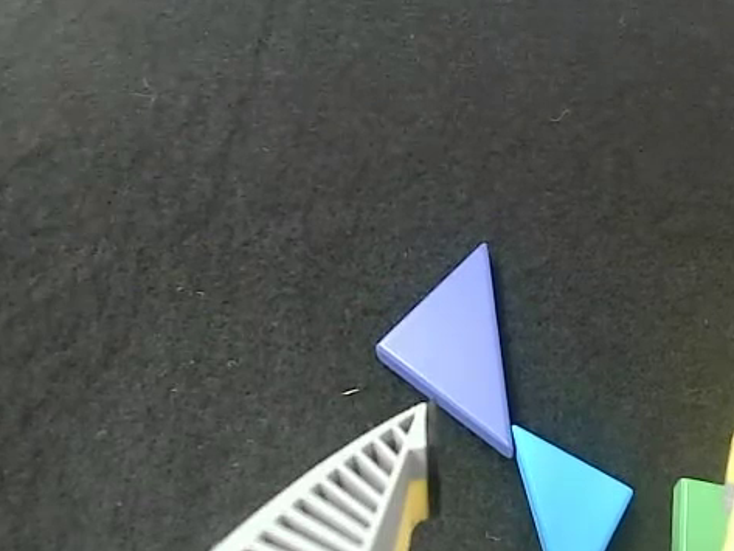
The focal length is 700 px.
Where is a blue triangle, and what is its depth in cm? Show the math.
Pixel: (570, 517)
Opposite edges: (534, 525), (632, 497)
Span in the image = √((632 - 534)² + (525 - 497)²) = 102 px
Actual span ≈ 2.5 cm
Depth = focal length × actual span / span in the image = 700 × 2.5 / 102 = 17.2 cm
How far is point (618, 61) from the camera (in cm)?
26.1
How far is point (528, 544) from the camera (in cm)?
17.5
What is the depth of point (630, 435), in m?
0.189
